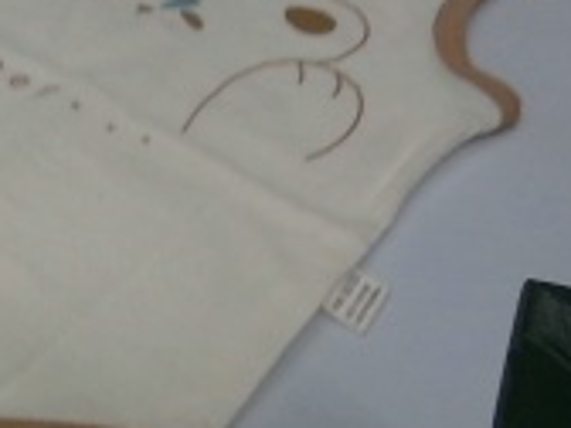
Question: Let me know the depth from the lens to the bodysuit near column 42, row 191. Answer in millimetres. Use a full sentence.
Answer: The bodysuit near column 42, row 191 lies at roughly 217 mm from the camera.

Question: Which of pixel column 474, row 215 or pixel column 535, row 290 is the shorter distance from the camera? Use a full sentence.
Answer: In the comparison between pixel column 474, row 215 and pixel column 535, row 290, the closer to the camera is pixel column 535, row 290.

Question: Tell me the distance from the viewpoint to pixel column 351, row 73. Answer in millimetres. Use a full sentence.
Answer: From the lens, pixel column 351, row 73 is about 293 mm away.

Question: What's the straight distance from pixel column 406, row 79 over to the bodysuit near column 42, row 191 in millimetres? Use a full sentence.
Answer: As the crow flies, pixel column 406, row 79 to the bodysuit near column 42, row 191 is 145 mm.

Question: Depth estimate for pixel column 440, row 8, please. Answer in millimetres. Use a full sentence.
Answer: Pixel column 440, row 8 appears at a camera distance of 338 mm.

